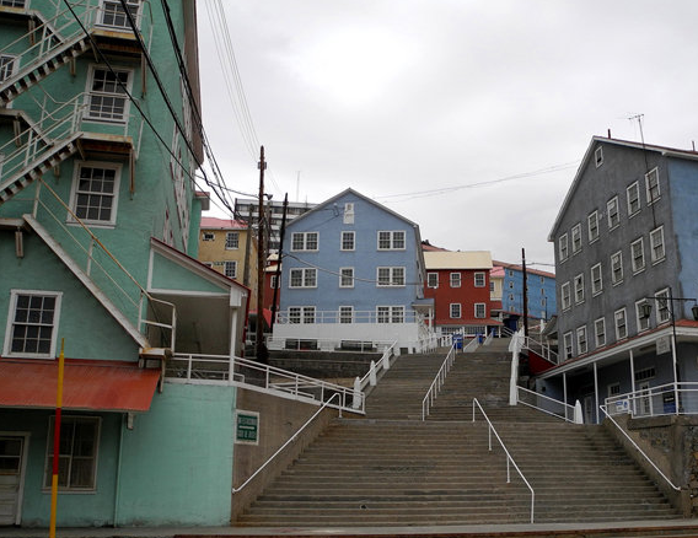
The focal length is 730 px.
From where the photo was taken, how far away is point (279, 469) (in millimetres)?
18534

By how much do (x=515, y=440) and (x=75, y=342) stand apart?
12.4 metres

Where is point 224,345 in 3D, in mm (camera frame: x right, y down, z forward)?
(-4133, 2546, 24401)

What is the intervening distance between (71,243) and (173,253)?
97.8 inches

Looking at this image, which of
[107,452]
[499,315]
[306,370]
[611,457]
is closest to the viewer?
[107,452]

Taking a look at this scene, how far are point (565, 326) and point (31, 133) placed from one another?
90.4 feet

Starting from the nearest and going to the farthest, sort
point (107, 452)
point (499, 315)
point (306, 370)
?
1. point (107, 452)
2. point (306, 370)
3. point (499, 315)

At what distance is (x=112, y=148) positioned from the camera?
1850cm

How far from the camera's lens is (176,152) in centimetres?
2348

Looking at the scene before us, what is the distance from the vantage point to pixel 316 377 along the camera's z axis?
111 feet

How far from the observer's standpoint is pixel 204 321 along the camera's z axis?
2206cm

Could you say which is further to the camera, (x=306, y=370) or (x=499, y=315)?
(x=499, y=315)

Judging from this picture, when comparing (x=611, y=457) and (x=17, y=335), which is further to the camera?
(x=611, y=457)

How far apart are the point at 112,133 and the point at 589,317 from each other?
23866mm

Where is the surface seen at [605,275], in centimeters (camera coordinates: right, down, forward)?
(1155, 31, 3293)

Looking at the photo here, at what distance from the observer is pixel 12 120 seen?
729 inches

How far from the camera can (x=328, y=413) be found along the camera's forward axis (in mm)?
21722

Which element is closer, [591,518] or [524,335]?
[591,518]

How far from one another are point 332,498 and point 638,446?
9.14 meters

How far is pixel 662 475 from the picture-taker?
1923 centimetres

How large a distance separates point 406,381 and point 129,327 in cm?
1517

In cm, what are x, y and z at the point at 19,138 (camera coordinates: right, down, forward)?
(-827, -328, 1853)

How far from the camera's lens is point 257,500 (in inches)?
684
